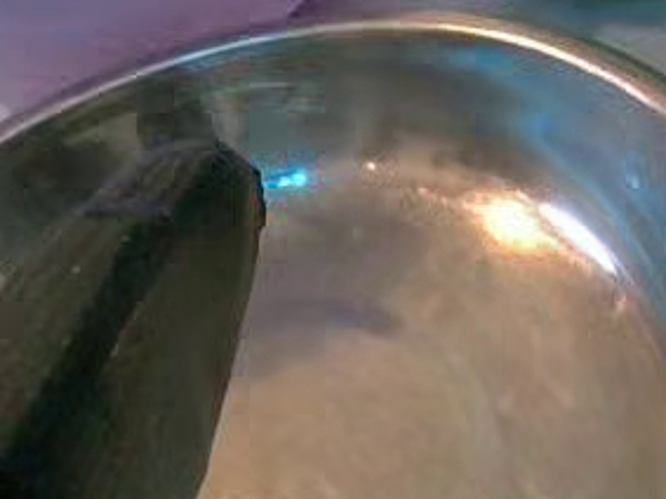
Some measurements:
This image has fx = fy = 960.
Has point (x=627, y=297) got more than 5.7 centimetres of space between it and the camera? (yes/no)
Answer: Yes
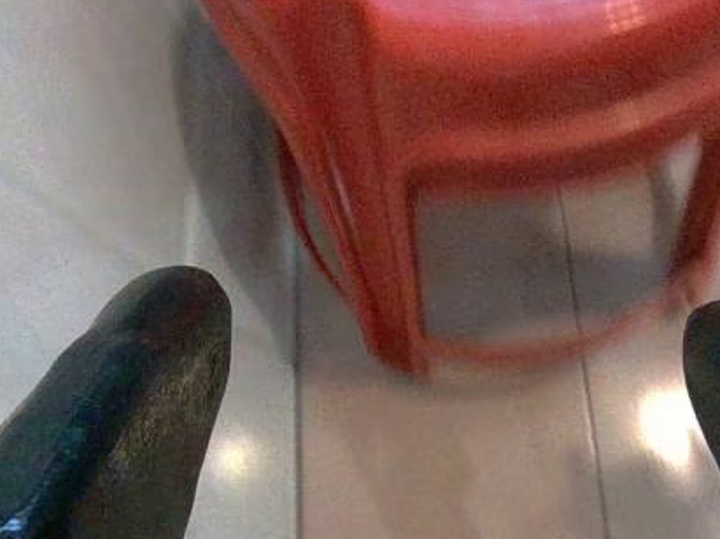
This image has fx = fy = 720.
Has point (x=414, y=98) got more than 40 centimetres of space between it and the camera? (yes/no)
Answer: No
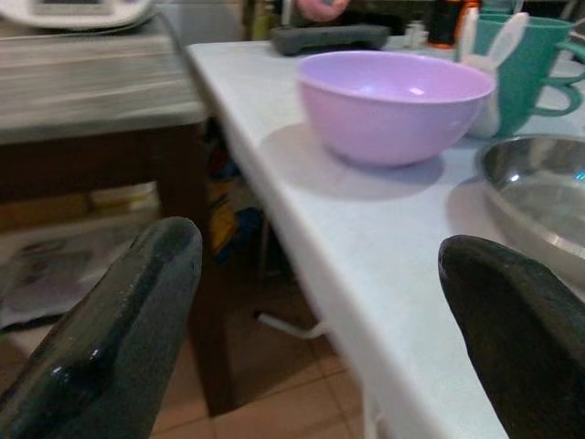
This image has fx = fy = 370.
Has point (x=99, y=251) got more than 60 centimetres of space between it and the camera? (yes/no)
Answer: Yes
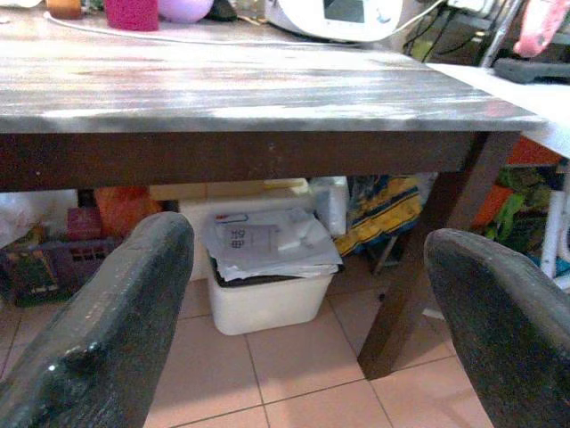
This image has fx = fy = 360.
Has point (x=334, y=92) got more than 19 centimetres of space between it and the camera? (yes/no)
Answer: Yes
